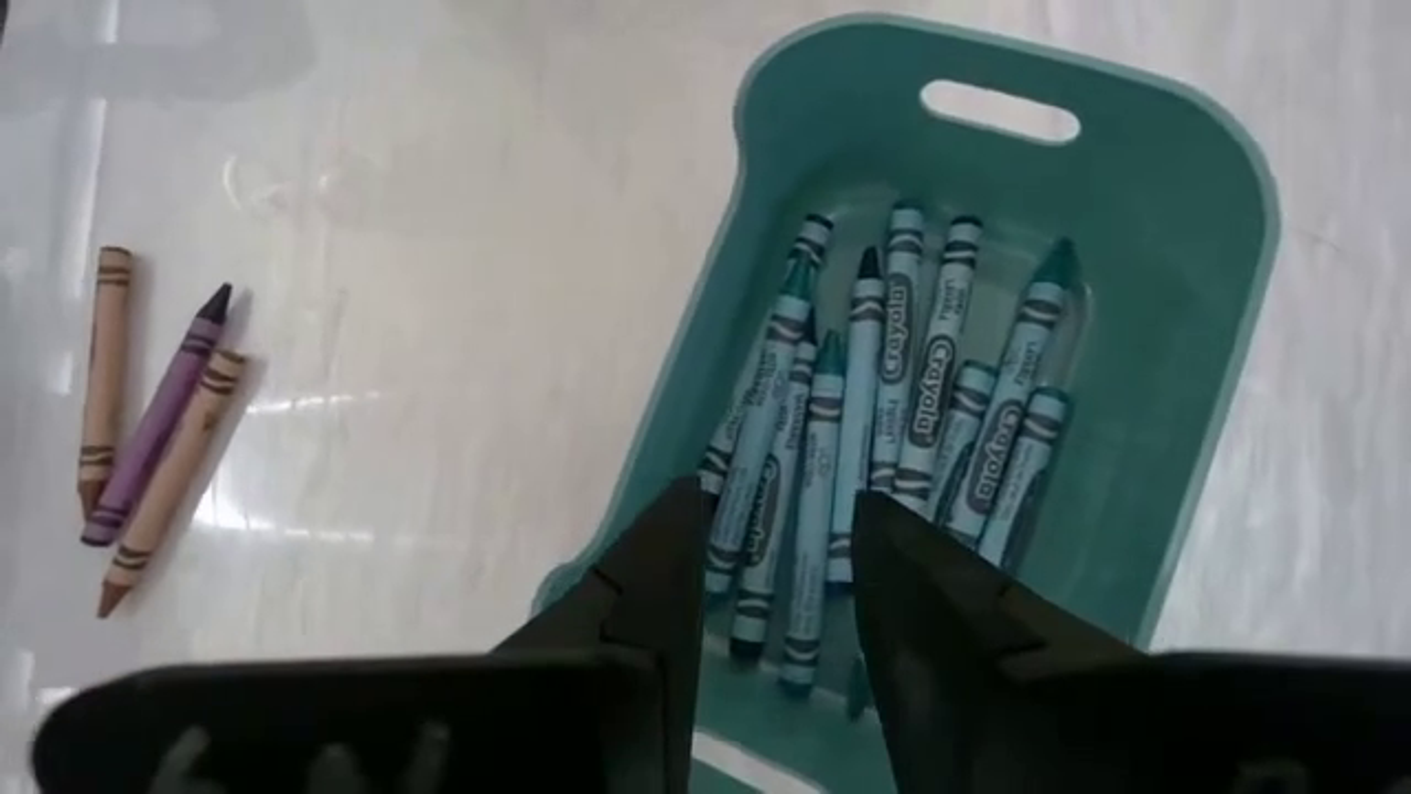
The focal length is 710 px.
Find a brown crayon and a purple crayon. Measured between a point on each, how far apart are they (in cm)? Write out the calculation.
Brown crayon: at (208, 404), depth: about 22.5 cm
Purple crayon: at (139, 455), depth: about 22.7 cm
Gap across the image: about 2.9 cm
Depth gap = 22.7 - 22.5 = 0.2 cm
Distance = sqrt(gap across the image^2 + depth gap^2) = sqrt(2.9^2 + 0.2^2) = 2.9 cm
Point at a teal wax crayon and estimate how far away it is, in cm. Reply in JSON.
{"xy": [1046, 296], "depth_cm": 18.0}
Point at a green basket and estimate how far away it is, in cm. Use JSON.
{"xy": [1154, 188], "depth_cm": 14.6}
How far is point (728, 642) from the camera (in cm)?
18.3
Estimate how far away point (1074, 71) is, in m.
0.14
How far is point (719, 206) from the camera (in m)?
0.21
